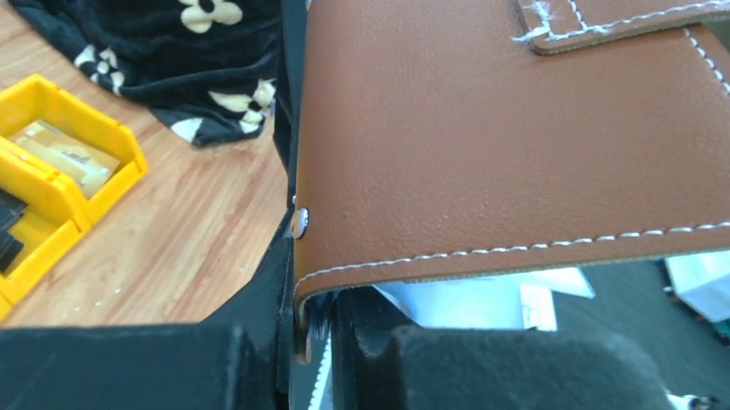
the brown leather seen at [498, 159] left or right of hand = right
sensor-to-brown leather seen at [498, 159] distance (cm) = 9.1
